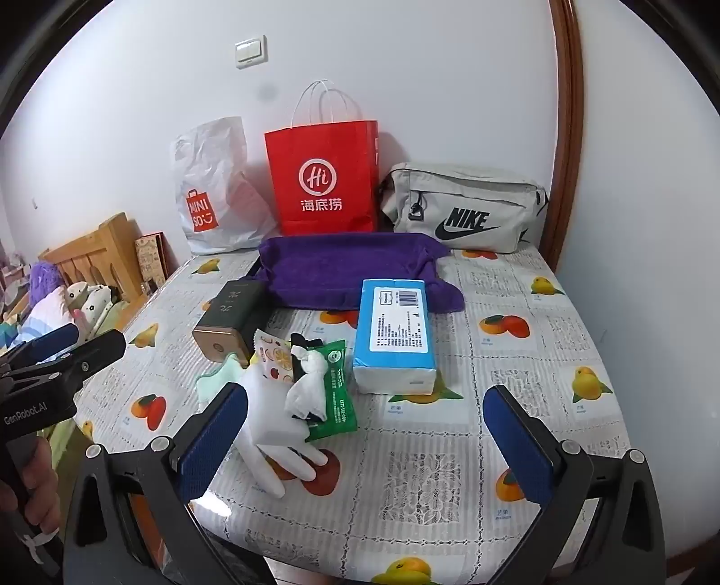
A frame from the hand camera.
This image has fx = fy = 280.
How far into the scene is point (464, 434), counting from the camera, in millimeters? Approx. 266 mm.
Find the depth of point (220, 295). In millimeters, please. Approx. 388 mm.
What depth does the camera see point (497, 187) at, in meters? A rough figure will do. Approx. 0.51 m.
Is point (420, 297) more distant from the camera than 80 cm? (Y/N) N.
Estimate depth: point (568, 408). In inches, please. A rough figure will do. Approx. 10 in.
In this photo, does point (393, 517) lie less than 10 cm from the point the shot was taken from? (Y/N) N.
